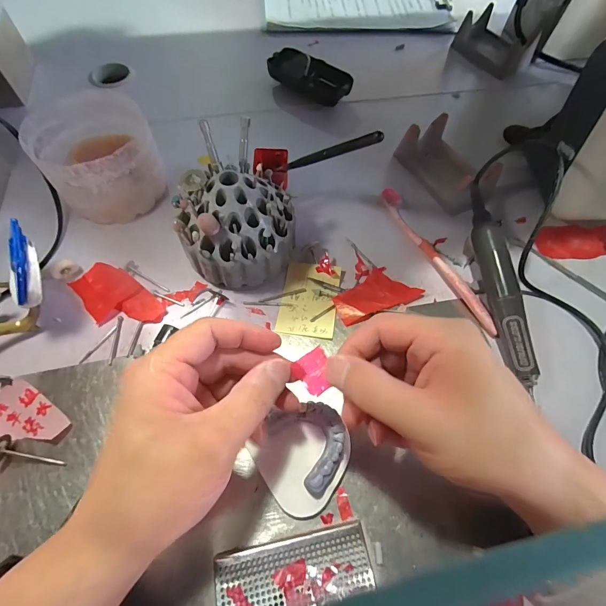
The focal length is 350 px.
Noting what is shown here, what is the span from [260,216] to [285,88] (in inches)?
10.62

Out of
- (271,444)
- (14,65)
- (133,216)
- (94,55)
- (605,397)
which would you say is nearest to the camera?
(271,444)

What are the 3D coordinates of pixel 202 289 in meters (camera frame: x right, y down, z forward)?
(-0.092, -0.013, 0.321)

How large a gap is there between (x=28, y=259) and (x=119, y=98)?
7.27 inches

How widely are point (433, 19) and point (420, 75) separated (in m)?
0.128

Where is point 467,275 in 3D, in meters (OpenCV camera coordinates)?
(0.164, -0.027, 0.347)

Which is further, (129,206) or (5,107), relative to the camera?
(5,107)

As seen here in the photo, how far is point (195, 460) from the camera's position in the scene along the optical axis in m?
0.157

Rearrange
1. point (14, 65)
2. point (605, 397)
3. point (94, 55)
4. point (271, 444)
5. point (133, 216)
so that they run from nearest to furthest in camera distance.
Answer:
1. point (271, 444)
2. point (605, 397)
3. point (133, 216)
4. point (14, 65)
5. point (94, 55)

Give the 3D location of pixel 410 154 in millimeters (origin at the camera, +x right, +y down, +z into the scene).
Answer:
(124, -171, 400)

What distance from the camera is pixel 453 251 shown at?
0.356m

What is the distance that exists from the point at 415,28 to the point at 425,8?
0.063 meters

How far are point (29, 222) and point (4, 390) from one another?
0.235m

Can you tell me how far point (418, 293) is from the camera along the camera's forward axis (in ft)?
1.071

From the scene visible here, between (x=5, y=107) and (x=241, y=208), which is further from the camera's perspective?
(x=5, y=107)

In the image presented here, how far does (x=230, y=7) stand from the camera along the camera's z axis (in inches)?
23.03

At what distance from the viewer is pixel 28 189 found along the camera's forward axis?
413 millimetres

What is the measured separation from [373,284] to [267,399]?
180 millimetres

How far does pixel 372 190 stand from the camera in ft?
1.257

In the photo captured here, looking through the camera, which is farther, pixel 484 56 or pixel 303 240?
pixel 484 56

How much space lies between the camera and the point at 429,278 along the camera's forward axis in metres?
0.339

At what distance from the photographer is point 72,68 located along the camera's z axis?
1.534 ft

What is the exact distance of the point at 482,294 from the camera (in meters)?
0.324
